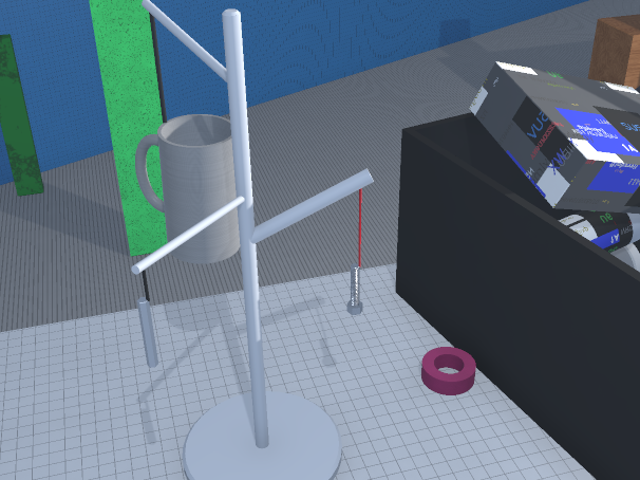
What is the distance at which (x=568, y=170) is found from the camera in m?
0.766

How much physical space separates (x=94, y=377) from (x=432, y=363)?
0.366m

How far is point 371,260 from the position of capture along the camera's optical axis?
2.700m

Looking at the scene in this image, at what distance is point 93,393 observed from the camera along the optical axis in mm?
856

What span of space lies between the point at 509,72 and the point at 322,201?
0.320 metres

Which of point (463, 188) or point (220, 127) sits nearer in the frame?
point (220, 127)

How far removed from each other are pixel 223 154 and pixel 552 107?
0.353m

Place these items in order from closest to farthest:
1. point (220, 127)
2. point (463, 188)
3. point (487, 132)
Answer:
point (220, 127) < point (463, 188) < point (487, 132)

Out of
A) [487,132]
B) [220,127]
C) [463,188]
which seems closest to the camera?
[220,127]

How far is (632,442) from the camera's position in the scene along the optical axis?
0.689 metres

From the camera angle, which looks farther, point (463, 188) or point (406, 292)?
point (406, 292)

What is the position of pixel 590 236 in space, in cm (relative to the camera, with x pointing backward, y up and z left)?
(-86.2, 0.4, -29.0)

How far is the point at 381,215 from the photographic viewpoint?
296.0 centimetres

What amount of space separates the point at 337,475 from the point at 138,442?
0.200m

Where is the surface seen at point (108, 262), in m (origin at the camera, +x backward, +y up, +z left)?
(-2.714, -0.076, 0.712)

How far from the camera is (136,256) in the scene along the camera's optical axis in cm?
274.5

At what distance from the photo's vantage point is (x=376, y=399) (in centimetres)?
84.2

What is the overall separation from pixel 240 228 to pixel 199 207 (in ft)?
0.209

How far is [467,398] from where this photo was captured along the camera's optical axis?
841mm

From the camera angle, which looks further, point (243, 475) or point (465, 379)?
point (465, 379)

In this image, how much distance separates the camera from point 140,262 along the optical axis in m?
0.501

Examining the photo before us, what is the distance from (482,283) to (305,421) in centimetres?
22.7

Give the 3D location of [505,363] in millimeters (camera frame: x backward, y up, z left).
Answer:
(-829, -127, -191)
